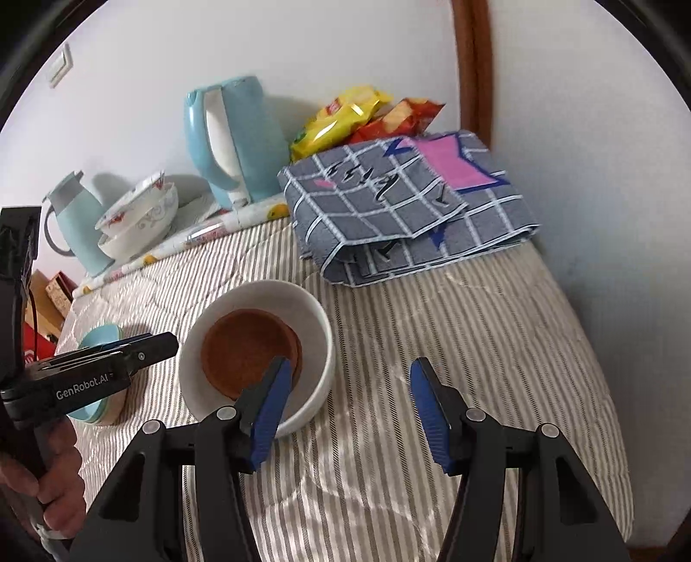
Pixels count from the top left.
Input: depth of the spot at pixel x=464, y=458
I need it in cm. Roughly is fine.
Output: 6
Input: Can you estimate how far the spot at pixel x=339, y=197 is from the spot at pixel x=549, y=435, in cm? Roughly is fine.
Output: 27
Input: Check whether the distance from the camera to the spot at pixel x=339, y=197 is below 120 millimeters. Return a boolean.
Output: False
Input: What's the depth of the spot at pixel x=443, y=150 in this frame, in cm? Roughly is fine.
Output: 28
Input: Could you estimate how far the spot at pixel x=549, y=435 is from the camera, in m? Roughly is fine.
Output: 0.06
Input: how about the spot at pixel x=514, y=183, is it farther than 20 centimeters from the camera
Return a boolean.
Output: True
